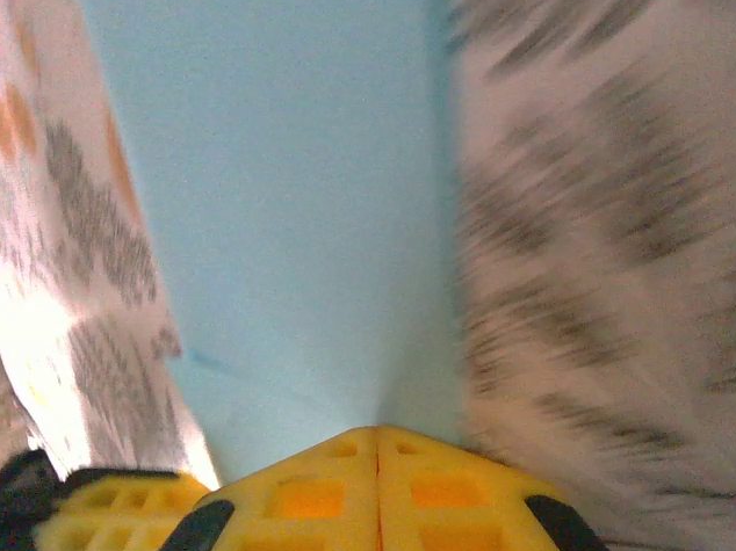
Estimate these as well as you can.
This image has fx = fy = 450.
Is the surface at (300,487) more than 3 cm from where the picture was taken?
Yes.
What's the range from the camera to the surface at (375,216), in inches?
Looks like 3.0 in.
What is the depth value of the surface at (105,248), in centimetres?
Around 17.0 cm.
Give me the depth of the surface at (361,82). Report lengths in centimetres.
The camera is 6.9 cm from the surface at (361,82).
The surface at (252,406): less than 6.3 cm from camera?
No.
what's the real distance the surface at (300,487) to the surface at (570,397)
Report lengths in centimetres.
About 4.3 cm.
